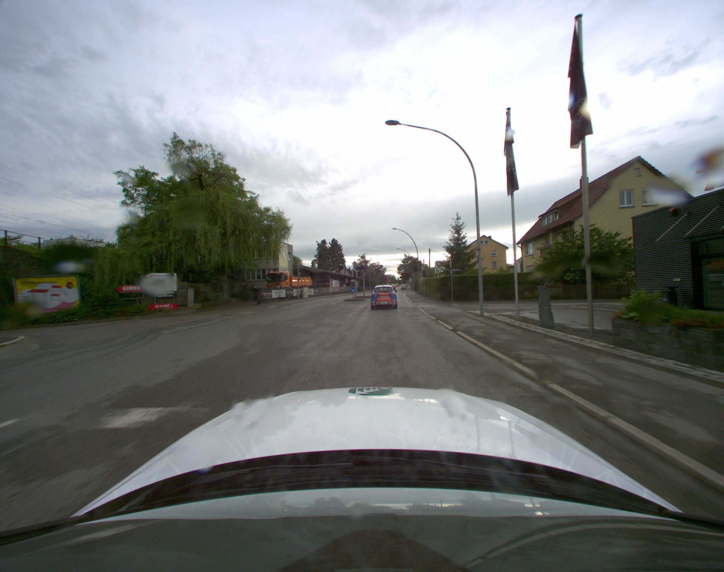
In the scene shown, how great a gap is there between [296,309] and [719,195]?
20031 mm

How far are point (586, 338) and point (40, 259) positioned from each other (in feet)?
109

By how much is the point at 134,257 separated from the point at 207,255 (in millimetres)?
4833

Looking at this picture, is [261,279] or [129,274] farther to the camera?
[261,279]

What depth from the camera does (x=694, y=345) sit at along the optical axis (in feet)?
14.6

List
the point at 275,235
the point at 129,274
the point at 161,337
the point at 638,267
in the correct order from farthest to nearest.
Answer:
the point at 275,235 > the point at 129,274 > the point at 638,267 > the point at 161,337

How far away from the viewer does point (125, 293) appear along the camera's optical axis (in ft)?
66.3

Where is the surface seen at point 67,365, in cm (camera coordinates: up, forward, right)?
(-163, 555, -614)

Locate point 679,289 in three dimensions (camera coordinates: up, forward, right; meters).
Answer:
(-0.19, 11.15, 12.87)

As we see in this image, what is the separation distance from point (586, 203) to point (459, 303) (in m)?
12.2

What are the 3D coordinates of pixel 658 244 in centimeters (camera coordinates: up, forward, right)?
(173, 1195, 1283)

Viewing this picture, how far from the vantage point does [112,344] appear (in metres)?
7.51

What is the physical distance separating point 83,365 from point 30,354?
2.95 m

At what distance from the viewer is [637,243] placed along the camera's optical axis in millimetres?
13068

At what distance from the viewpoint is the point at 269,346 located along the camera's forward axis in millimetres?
6823

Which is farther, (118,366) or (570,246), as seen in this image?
(570,246)

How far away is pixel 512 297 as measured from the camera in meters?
20.7

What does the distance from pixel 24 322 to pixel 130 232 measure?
873cm

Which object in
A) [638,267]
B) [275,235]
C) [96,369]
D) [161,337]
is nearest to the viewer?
[96,369]

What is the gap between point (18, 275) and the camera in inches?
770

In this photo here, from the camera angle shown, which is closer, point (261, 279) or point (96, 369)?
point (96, 369)

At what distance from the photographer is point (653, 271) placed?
40.3 feet

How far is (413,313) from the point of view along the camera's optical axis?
14.0 m
